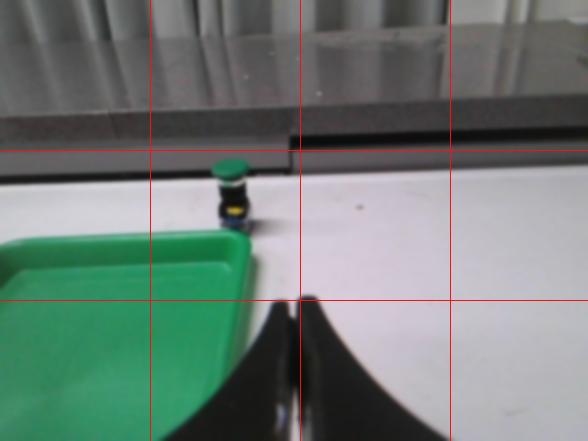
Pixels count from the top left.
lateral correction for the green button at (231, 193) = Left
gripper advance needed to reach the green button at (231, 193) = 0.335 m
